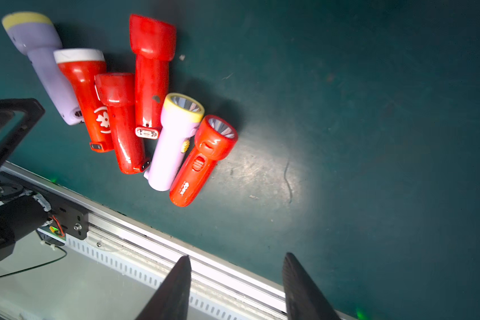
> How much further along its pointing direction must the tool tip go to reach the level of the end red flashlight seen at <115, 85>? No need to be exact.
Looks like 6 inches.
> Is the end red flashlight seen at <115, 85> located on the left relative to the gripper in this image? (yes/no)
Yes
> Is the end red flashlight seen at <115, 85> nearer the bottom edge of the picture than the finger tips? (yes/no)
No.
